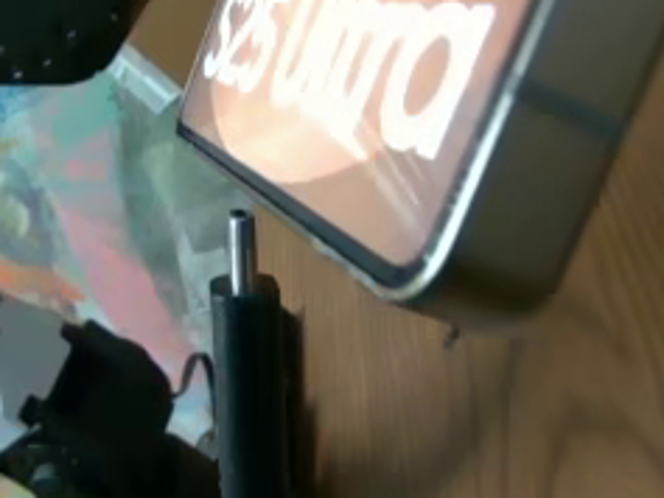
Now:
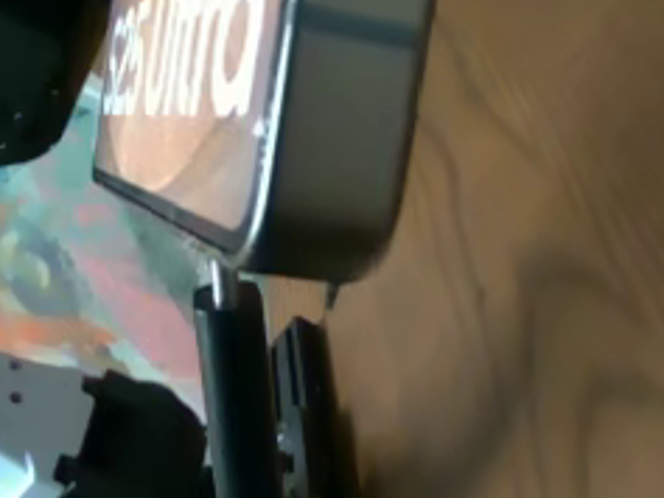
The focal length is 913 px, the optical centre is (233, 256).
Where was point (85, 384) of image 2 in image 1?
[64, 330]
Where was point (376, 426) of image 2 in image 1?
[341, 422]
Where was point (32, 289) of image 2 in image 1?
[8, 234]
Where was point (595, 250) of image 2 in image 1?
[592, 283]
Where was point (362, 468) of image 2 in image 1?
[321, 461]
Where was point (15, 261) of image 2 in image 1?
out of view
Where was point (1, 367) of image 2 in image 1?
out of view
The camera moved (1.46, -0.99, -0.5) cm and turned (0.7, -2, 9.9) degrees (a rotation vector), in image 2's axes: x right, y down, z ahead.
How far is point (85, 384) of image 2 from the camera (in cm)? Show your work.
Same point in image 1: (64, 330)
Lens distortion: small
With the camera's turn undone = (64, 330) rotated by (-0.7, 2, -9.9) degrees = (113, 366)
Shift in x = 113 − 85 = 28 px
Pixels from centre = 113 − 233 = -120 px
Depth = (focal length × move right − pixels from centre × move ahead) ÷ shift = (913 × 1.46 − (-120) × (-0.5)) ÷ 28 = (1332.98 − 60) ÷ 28 = 1272.98 ÷ 28 = 45.5 cm
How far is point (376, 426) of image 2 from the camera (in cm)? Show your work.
Same point in image 1: (341, 422)
Lens distortion: small
With the camera's turn undone = (341, 422) rotated by (-0.7, 2, -9.9) degrees = (402, 410)
Shift in x = 402 − 376 = 26 px
Pixels from centre = 402 − 233 = 169 px
Depth = (focal length × move right − pixels from centre × move ahead) ÷ shift = (913 × 1.46 − 169 × (-0.5)) ÷ 26 = (1332.98 − (-84.5)) ÷ 26 = 1417.48 ÷ 26 = 54.5 cm
